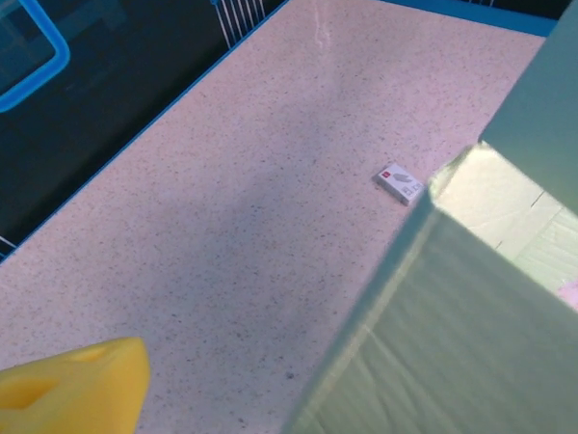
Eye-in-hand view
Prompt: camera to point (x=335, y=74) distance pls
Response: Roughly 626 millimeters.

Prompt: camera to point (x=328, y=93) distance pls
Response: Roughly 604 millimeters.

Prompt: camera to point (x=486, y=55) distance pls
Response: Roughly 597 millimeters.

Prompt: camera to point (x=156, y=293) distance pls
Response: Roughly 459 millimeters.

Prompt: camera to point (x=194, y=288) distance pls
Response: Roughly 455 millimeters.

Prompt: camera to point (x=126, y=96) distance pls
Response: Roughly 597 millimeters.

Prompt: How far is it from point (x=156, y=293) over to point (x=3, y=147)?
Response: Roughly 281 millimeters.

Prompt: Find the depth of point (x=3, y=147).
Response: Roughly 485 millimeters.

